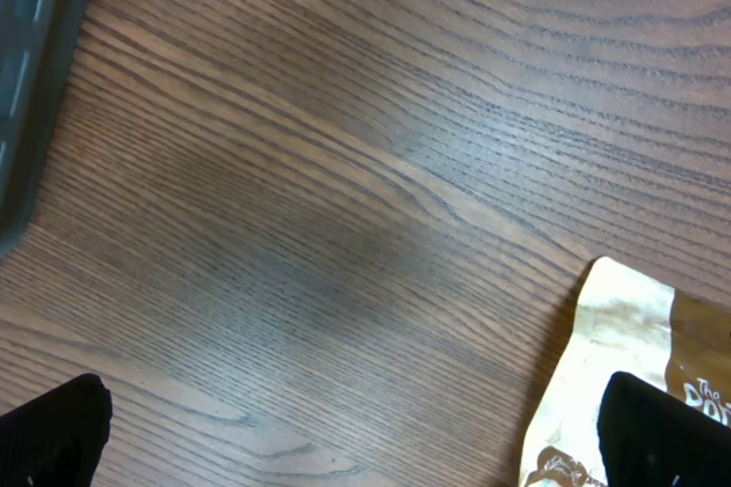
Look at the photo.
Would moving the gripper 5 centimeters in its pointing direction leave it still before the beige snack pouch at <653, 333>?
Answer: yep
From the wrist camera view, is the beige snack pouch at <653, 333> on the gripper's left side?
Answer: nope
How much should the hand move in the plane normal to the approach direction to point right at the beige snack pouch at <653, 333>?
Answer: 16.1 centimeters right, 6.7 centimeters down
